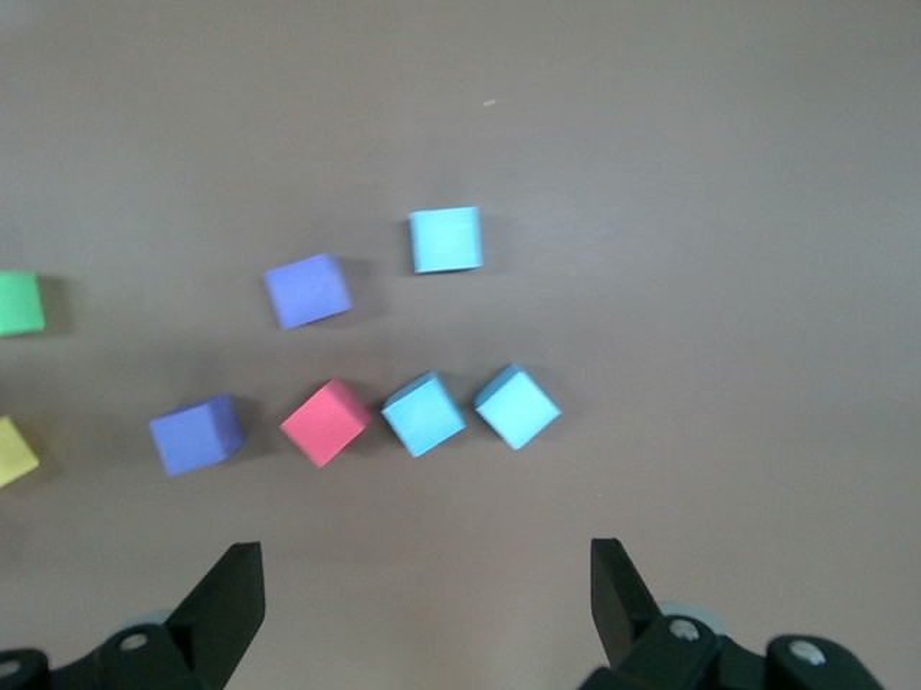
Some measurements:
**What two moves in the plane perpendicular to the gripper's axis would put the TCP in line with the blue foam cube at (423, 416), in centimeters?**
The alignment correction needed for the blue foam cube at (423, 416) in the gripper frame is 2.6 cm to the left and 5.6 cm down.

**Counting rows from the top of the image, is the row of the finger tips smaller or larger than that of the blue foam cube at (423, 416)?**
The row number is larger for the finger tips.

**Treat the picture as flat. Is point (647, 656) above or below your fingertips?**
Point (647, 656) appears below the fingertips in the picture.

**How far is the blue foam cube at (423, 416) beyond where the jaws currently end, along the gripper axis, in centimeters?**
Ignoring sideways offset, the blue foam cube at (423, 416) is ahead of the fingertips along the gripper's pointing direction by 39.8 cm.

